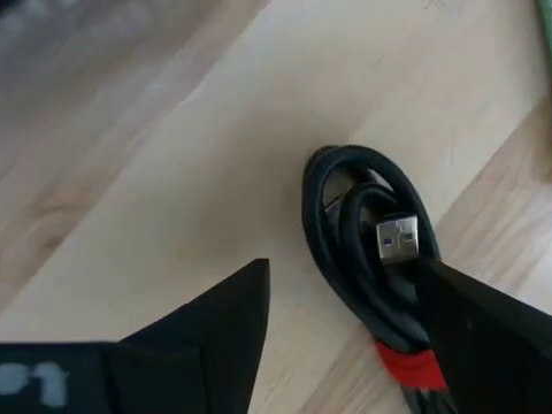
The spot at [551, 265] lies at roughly 139 mm from the camera.
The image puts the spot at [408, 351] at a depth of 109 mm.
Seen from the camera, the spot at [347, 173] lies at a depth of 112 mm.
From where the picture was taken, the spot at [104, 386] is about 37 mm away.
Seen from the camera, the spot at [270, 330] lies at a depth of 124 mm.
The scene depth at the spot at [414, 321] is 107 mm.
